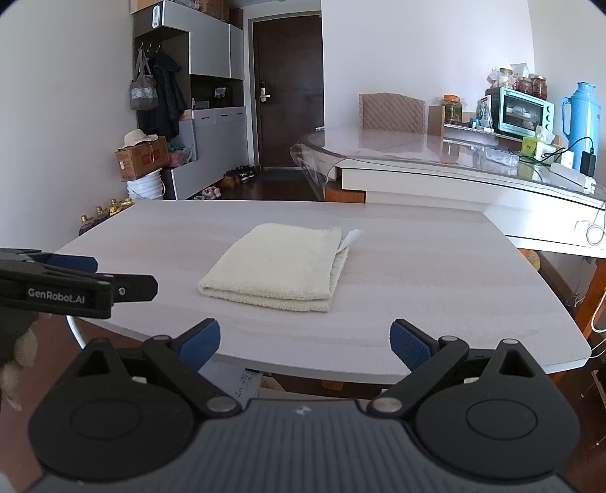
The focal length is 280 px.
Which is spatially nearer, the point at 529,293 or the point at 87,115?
the point at 529,293

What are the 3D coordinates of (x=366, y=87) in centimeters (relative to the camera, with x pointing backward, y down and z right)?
(-161.7, -114.9, 42.7)

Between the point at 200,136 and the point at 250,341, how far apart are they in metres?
2.619

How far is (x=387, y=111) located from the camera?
5.008ft

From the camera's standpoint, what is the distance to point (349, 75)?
5.266ft

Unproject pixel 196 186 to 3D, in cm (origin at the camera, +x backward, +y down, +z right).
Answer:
(-243.9, -66.3, -99.9)

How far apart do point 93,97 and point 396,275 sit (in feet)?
7.492

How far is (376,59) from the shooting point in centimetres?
150.6

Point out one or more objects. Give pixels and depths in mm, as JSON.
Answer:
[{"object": "towel", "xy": [276, 267], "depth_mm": 297}]

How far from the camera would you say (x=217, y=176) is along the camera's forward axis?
9.145 feet

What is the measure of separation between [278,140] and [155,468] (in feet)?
12.230

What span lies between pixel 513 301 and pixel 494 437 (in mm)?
285

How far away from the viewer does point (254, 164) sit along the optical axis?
3.495 m

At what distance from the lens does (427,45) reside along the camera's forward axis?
4.475 ft

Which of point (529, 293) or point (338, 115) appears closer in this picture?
point (529, 293)

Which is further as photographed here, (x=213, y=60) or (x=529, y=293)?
(x=213, y=60)

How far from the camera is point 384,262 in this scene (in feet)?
1.082

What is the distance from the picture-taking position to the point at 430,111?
1.518 m
